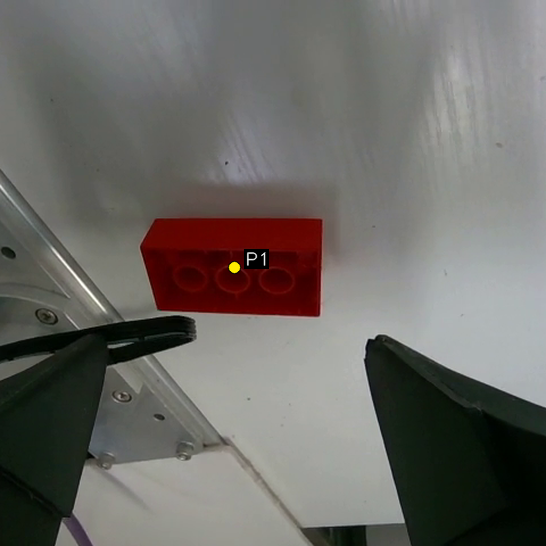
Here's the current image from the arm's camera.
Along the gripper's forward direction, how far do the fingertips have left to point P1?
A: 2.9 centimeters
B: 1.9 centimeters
A

